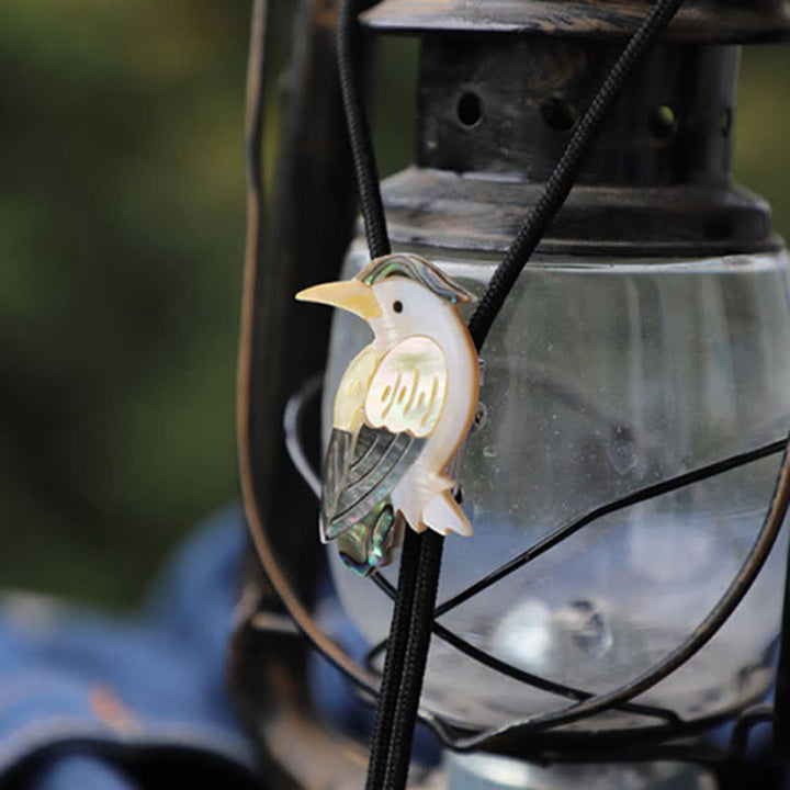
For the bird's tail feather, the width is 1 cm.
From the viewpoint of this photo, the bird-shaped shell pendant is 36 cm away.
Measured point to point, the bird's wing near 362,474 and the bird's tail feather near 372,540 are 1 cm apart.
Comparing the bird's yellow beak and the bird-shaped shell pendant, the one that measures more along its longest axis is the bird-shaped shell pendant.
Relative to the camera, the bird's yellow beak sits at a depth of 37 cm.
